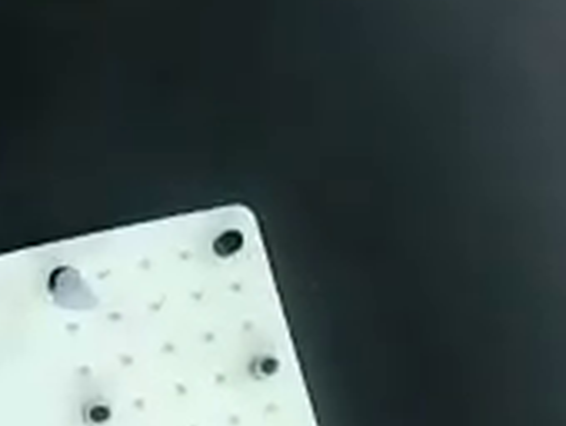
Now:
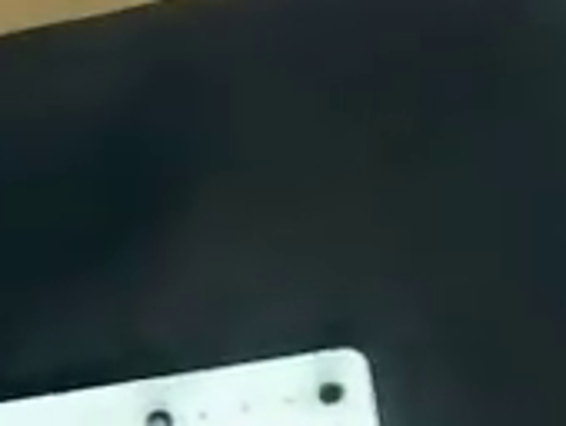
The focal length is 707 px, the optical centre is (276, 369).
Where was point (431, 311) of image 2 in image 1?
[303, 174]
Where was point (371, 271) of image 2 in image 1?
[245, 140]
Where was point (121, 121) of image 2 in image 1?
[1, 13]
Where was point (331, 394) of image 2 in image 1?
[228, 243]
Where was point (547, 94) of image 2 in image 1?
[379, 2]
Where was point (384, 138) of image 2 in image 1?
[245, 30]
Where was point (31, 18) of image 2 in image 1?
out of view
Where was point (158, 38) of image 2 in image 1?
out of view
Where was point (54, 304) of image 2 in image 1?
out of view
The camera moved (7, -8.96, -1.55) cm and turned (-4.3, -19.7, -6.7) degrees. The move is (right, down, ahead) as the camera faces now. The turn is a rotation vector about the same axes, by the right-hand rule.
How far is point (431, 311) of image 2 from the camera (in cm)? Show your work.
Match in image 1: (303, 174)
Lens distortion: too large to triangulate
Depth ≈ 33.7 cm
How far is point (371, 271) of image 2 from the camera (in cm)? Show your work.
Match in image 1: (245, 140)
Lens distortion: too large to triangulate
Depth ≈ 33.7 cm
